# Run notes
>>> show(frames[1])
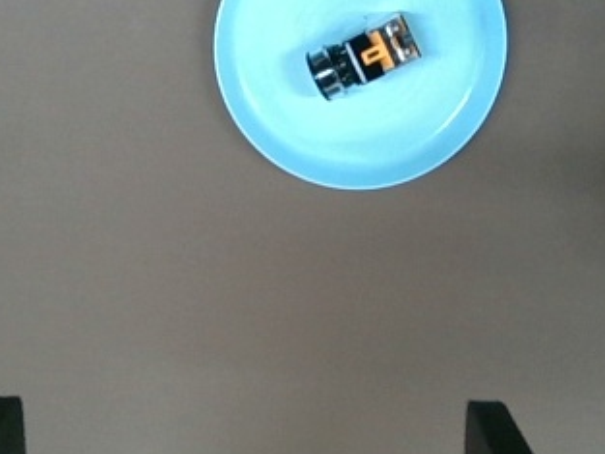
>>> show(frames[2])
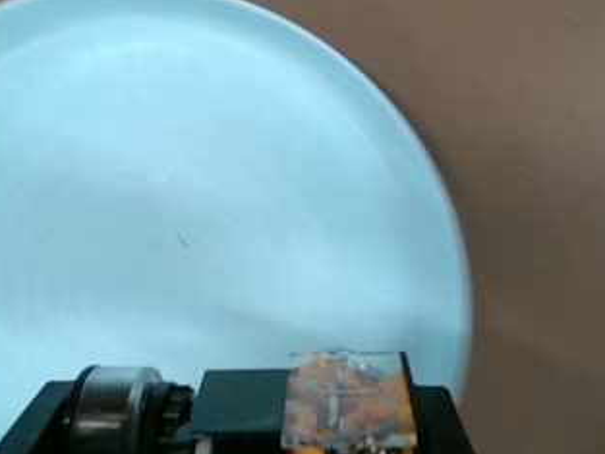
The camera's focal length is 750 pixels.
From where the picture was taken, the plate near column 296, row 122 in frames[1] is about 50.5 centimetres away.
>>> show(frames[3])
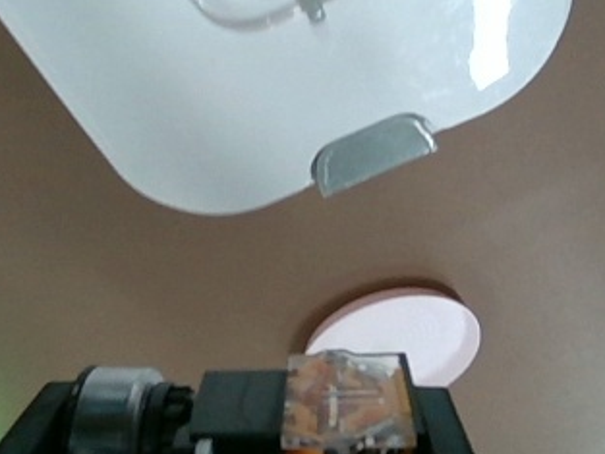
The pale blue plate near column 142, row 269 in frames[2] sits 22.7 centimetres from the camera.
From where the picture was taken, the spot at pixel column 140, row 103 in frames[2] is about 21.4 centimetres away.
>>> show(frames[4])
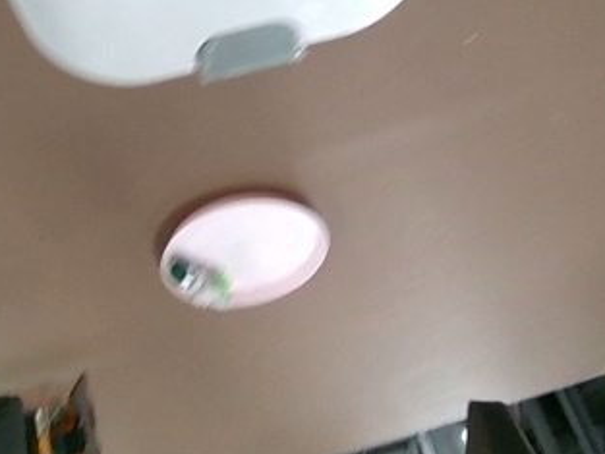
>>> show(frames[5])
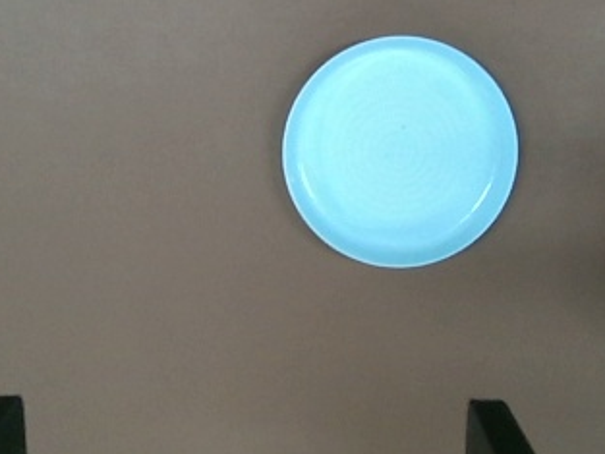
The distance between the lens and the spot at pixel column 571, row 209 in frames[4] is 89.6 centimetres.
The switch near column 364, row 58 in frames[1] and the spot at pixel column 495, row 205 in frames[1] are 15.1 centimetres apart.
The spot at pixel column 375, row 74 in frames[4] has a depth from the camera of 67.4 centimetres.
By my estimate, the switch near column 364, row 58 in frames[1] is 45.3 centimetres from the camera.
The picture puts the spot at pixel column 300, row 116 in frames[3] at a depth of 35.4 centimetres.
